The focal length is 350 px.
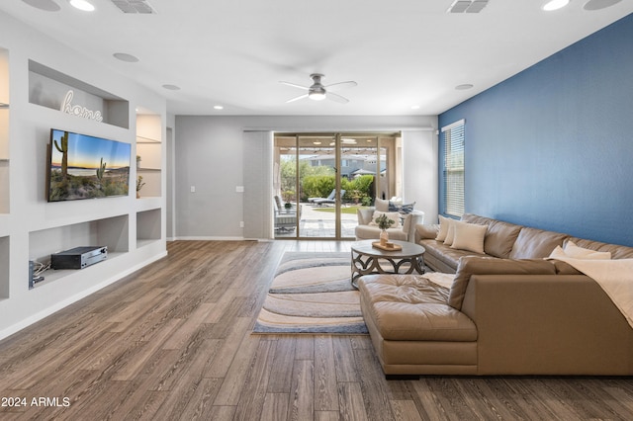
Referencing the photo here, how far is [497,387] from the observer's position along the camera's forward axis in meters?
2.14

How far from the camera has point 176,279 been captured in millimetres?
4574

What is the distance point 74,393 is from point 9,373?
62 centimetres

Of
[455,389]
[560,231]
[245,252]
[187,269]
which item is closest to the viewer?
[455,389]

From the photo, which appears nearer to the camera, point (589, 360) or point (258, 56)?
point (589, 360)

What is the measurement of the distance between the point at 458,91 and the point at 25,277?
591 cm

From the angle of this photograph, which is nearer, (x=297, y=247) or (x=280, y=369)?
(x=280, y=369)

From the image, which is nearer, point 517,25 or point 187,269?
point 517,25

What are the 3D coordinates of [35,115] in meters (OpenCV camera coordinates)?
(-2.60, -0.88, 3.22)

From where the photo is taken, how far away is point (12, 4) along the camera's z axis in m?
2.80

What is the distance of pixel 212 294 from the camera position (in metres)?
3.93

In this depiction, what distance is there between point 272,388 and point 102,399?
0.97 m

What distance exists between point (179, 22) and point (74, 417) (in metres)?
3.08

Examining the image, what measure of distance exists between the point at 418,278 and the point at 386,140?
5117 millimetres

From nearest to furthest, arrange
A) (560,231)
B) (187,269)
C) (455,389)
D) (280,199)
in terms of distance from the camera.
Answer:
1. (455,389)
2. (560,231)
3. (187,269)
4. (280,199)

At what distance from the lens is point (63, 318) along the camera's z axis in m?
3.23

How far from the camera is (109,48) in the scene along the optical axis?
3.76 meters

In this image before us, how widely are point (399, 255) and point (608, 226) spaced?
75.0 inches

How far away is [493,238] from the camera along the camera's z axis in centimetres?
438

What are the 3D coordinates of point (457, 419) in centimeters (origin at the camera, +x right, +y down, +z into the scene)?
(75, 111, 184)

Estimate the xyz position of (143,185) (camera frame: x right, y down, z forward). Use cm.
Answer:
(-285, -42, 576)

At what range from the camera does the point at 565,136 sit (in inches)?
146

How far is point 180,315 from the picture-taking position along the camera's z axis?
3312 mm
